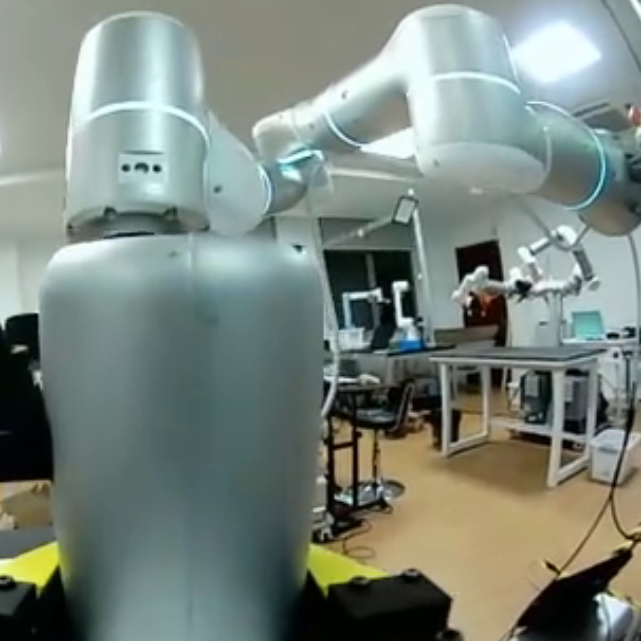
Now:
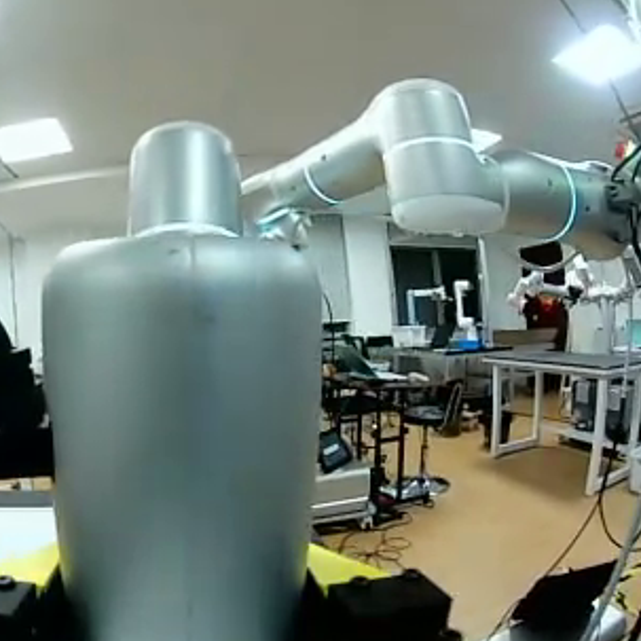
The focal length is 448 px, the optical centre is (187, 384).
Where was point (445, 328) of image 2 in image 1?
[383, 330]
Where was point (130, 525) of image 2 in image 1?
moved
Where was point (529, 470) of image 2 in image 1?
[484, 467]
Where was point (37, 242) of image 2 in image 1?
out of view
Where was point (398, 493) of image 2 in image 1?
[354, 500]
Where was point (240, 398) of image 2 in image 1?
moved
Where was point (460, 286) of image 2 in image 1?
[398, 287]
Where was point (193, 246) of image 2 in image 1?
moved
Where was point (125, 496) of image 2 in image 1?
moved
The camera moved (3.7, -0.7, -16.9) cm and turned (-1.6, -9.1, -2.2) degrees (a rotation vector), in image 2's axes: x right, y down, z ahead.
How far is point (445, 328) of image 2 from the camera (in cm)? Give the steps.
Match in image 1: (383, 330)
Lens distortion: too large to triangulate
Depth by eye ≈ 407.9 cm
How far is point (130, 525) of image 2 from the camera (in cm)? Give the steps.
Match in image 1: it moved, so can't triangulate
Depth by eye ≈ 7.4 cm
